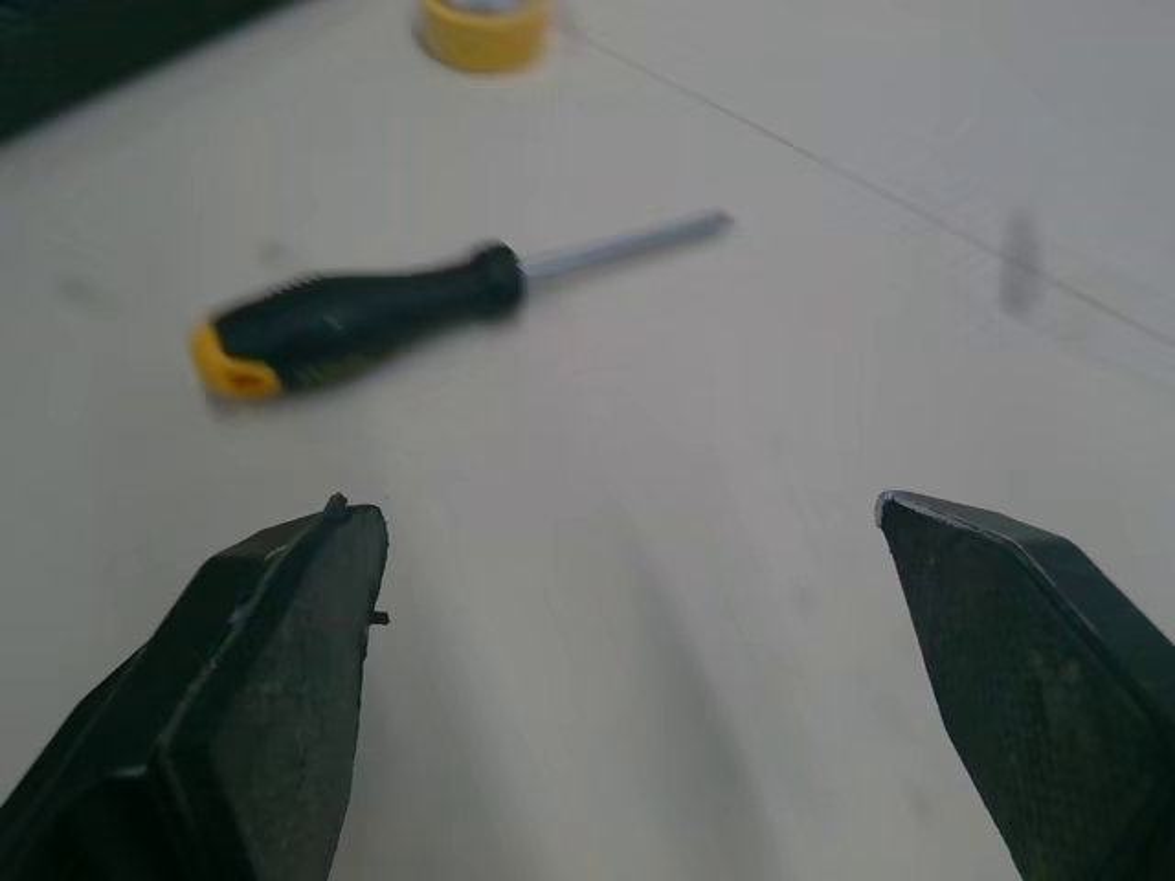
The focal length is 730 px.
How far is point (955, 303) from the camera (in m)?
0.21
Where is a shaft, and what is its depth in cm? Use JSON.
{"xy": [553, 265], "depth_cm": 20.2}
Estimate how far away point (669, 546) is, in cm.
16.5
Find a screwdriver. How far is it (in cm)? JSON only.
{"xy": [320, 329], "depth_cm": 17.5}
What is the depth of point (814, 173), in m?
0.23
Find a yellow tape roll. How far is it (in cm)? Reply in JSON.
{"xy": [470, 41], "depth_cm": 24.6}
